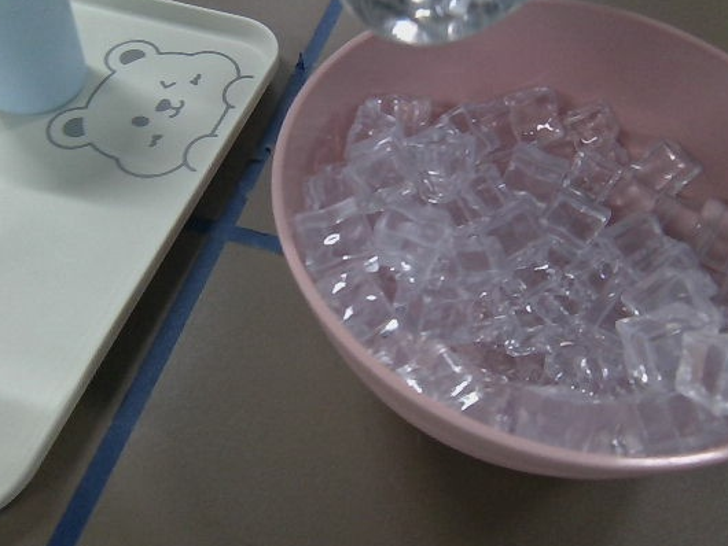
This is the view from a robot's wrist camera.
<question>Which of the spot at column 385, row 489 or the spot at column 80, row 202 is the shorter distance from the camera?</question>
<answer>the spot at column 385, row 489</answer>
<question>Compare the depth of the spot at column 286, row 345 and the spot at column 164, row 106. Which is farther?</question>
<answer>the spot at column 164, row 106</answer>
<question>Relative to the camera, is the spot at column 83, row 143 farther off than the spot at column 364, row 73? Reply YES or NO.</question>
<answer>YES</answer>
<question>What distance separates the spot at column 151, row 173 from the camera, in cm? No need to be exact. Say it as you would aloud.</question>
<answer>thirty-three centimetres</answer>
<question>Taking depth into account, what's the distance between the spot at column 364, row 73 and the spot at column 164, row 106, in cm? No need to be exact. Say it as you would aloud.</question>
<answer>sixteen centimetres</answer>
